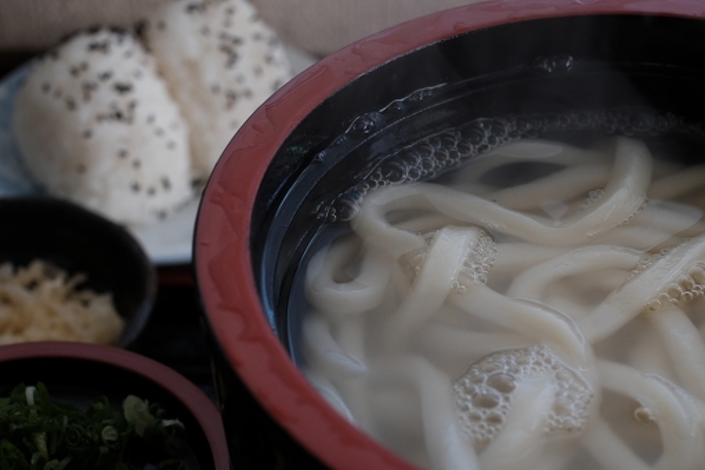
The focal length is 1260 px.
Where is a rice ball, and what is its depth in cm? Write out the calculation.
Position in the image: (104, 129)
Edges: (51, 50), (165, 217)
Apparent size = sqrt((165 - 51)**2 + (217 - 50)**2) = 202 px
True size ~ 7.8 cm
Depth = focal length * true size / apparent size = 1260 * 7.8 / 202 = 48.7 cm
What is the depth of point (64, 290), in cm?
43.8
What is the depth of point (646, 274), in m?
0.306
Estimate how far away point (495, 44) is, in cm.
30.6
